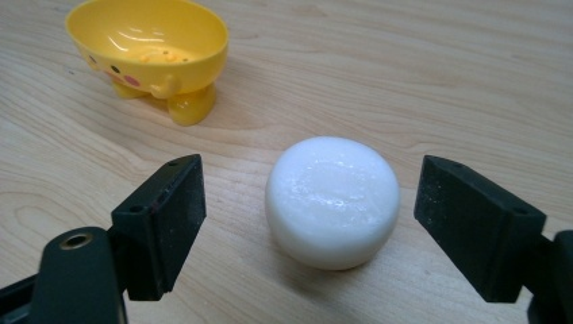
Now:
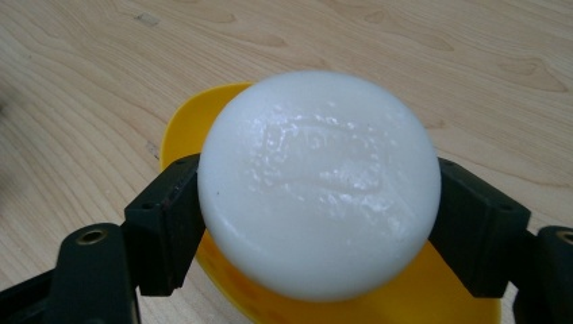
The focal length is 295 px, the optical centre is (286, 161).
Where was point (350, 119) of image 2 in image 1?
moved
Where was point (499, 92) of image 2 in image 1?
[290, 19]
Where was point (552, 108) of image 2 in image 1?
[317, 22]
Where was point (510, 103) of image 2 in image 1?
[295, 22]
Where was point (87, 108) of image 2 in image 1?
[15, 57]
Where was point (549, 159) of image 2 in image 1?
[312, 42]
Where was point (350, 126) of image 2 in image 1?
moved
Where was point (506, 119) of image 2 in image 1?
[292, 29]
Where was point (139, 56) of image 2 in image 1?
[57, 27]
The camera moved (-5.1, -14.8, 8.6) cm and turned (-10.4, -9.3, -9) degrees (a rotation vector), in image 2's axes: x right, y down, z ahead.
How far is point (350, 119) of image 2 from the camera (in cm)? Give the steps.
Match in image 1: it moved, so can't triangulate
Depth by eye ≈ 7.7 cm
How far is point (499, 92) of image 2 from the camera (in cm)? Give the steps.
Match in image 1: (290, 19)
Lens distortion: small
Corrected for the turn = (290, 19) rotated by (10.4, 9.3, 9) degrees = (372, -52)
Disparity in y = -52 - 92 = -144 px
Pixels from centre = -52 - 161 = -213 px
Depth = (focal length * move down - pixels from centre * move ahead) / disparity = (295 * (-14.8) - (-213) * 8.6) / (-144) = (-4366 - (-1831.8)) / (-144) = -2534.2 / (-144) = 17.6 cm
